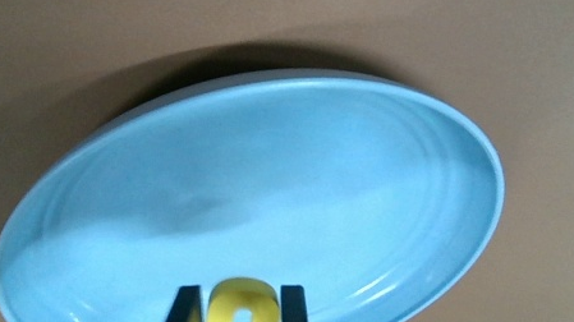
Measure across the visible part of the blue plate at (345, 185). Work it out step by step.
Real size ≈ 17.5 cm
Edges: (0, 237), (503, 187)
Size in the image = √((503 - 0)² + (237 - 187)²) = 505 px
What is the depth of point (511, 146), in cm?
21.5
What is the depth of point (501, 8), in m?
0.163
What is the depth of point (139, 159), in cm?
16.8
